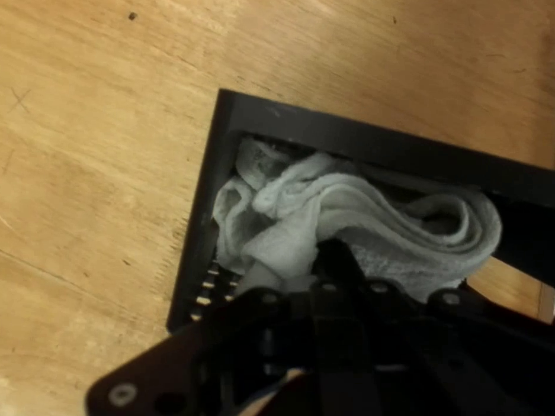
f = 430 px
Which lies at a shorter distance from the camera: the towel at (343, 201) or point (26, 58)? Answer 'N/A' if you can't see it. the towel at (343, 201)
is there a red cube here no
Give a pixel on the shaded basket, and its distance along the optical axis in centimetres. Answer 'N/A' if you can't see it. (374, 146), 12.6 cm
